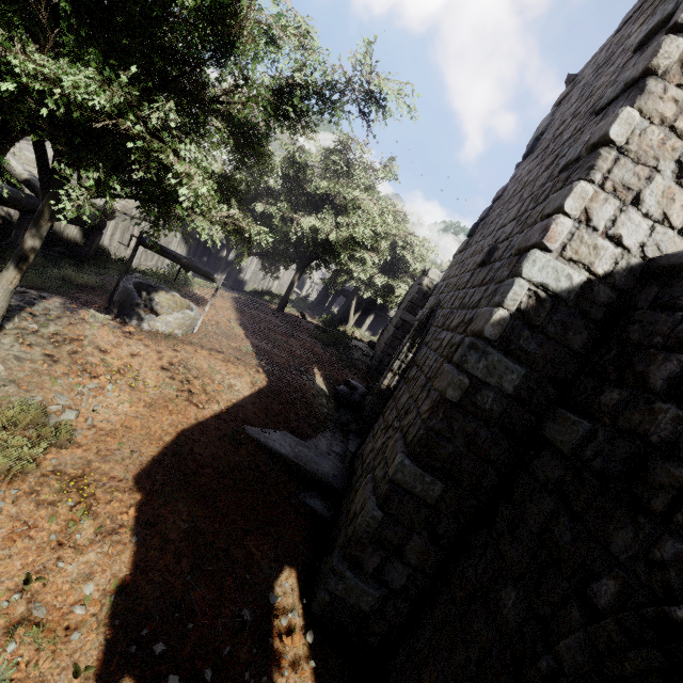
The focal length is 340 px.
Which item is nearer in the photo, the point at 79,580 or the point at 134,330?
the point at 79,580

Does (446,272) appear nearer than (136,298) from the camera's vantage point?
No

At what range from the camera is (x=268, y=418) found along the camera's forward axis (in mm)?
7340

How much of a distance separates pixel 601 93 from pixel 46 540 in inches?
353

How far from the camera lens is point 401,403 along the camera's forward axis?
19.7ft

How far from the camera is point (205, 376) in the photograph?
23.2 feet

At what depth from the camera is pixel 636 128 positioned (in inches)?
145

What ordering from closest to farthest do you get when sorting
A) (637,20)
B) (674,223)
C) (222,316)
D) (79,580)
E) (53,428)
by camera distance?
(79,580) → (674,223) → (53,428) → (637,20) → (222,316)

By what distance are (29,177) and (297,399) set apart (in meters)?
10.4

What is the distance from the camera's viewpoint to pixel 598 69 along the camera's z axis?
18.9 feet

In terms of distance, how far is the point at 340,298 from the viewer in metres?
53.8

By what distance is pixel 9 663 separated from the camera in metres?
2.87

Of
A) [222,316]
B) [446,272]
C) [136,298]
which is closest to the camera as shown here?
[136,298]

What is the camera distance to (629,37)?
5.06m

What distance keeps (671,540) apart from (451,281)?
631cm

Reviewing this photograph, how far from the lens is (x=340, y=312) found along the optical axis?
2906 cm

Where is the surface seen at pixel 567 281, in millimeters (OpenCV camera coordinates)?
(2560, -684, 3873)

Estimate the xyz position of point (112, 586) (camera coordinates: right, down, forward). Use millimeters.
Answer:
(-2404, 2572, 3586)

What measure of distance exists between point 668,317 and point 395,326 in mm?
11543

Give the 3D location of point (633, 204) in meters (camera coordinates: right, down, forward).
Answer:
(3.22, -1.51, 3.76)

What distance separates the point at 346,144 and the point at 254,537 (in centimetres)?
1406

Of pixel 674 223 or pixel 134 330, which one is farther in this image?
pixel 134 330

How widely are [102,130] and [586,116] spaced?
6.94m
